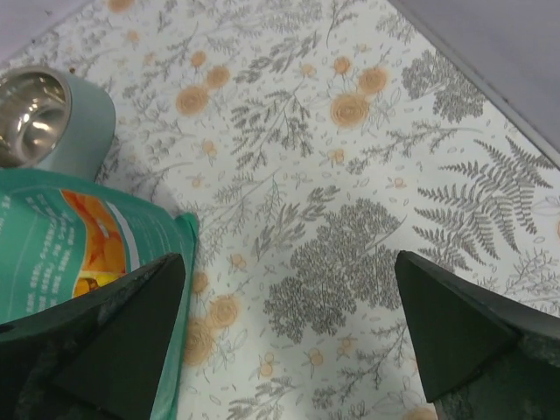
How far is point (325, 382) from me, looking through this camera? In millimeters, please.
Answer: 329
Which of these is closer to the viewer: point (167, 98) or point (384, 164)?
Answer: point (384, 164)
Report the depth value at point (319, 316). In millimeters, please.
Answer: 346
